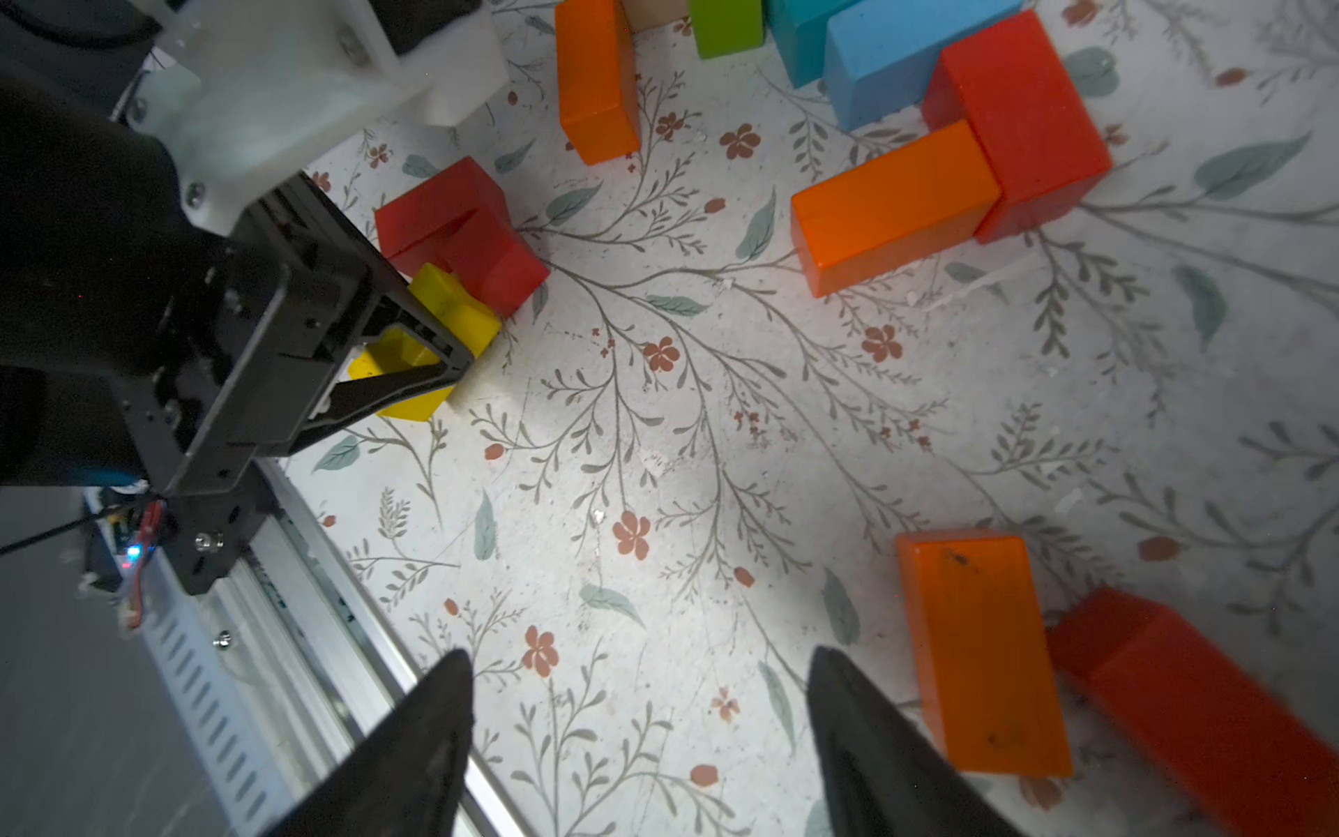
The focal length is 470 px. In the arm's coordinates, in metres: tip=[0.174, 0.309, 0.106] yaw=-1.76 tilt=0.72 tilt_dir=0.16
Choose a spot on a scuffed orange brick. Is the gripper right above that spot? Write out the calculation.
Scuffed orange brick: pixel (978, 653)
Going straight down, the gripper lands at: (720, 598)
Gap right in the image ~ 0.080 m
Gap up in the image ~ -0.006 m
Image right, in the arm's axes = (cos(yaw), sin(yaw)) = (cos(-1.76), sin(-1.76)) = (-0.188, -0.982)
Image up, in the arm's axes = (-sin(yaw), cos(yaw)) = (0.982, -0.188)
Move = gap right * image right + gap up * image up = 0.080 * (-0.188, -0.982) + (-0.006) * (0.982, -0.188) = (-0.021, -0.077) m
Goal = tip + move = (0.174, 0.309) + (-0.021, -0.077) = (0.153, 0.232) m
Length of the move = sqrt((-0.021)**2 + (-0.077)**2) = 0.080 m
Lined up (within 0.02 m)? 0.080 >= 0.02, so no
